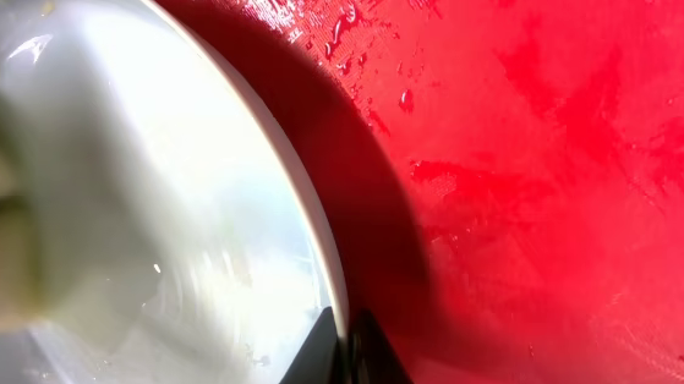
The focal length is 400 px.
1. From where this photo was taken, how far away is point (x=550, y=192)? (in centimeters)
About 7.5 centimeters.
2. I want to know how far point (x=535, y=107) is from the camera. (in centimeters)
About 7.2 centimeters.
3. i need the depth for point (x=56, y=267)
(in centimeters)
About 13.3 centimeters.
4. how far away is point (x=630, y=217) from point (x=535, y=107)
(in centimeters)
About 2.6 centimeters.
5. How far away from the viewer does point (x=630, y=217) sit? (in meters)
About 0.071 meters.
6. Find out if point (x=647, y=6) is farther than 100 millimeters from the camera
No.
